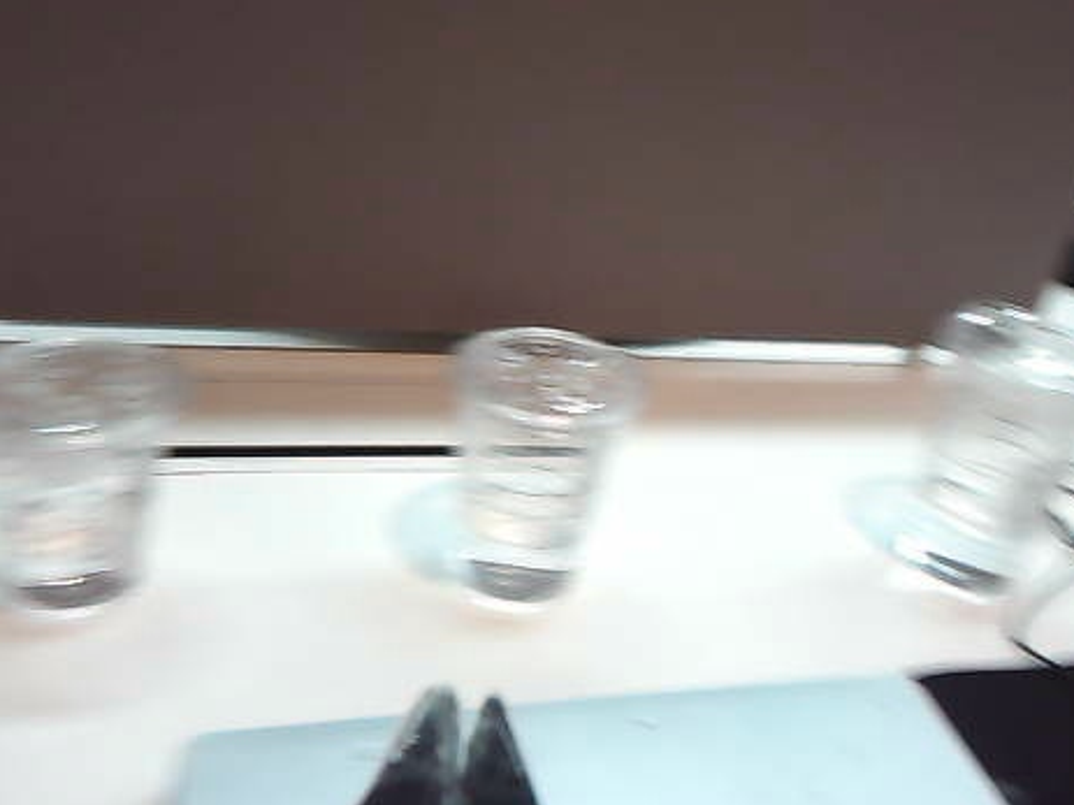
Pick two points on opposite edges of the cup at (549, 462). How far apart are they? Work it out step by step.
Physical size ≈ 13.5 cm
Edges: (549, 330), (549, 597)
Size in pixels = 597 - 330 = 267 px
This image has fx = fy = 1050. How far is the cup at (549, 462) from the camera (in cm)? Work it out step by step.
Depth = focal length * physical size / size in pixels = 1050 * 13.5 / 267 = 53.1 cm
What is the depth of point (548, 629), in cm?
52.2
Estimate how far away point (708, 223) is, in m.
0.758
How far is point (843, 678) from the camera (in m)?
0.491
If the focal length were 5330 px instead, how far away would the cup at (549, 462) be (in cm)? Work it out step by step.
Depth = focal length * physical size / size in pixels = 5330 * 13.5 / 267 = 269.5 cm
